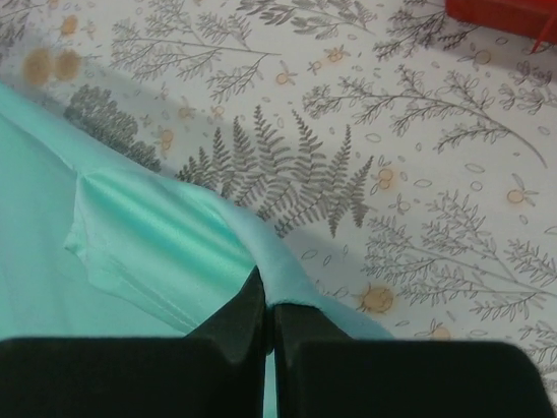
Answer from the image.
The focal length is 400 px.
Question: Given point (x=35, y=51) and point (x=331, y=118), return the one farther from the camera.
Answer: Point (x=35, y=51).

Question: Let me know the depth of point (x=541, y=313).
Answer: 23.2cm.

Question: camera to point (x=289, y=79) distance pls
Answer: 29.7cm.

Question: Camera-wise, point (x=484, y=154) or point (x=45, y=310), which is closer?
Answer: Point (x=484, y=154).

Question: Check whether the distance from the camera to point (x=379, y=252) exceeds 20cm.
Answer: Yes.

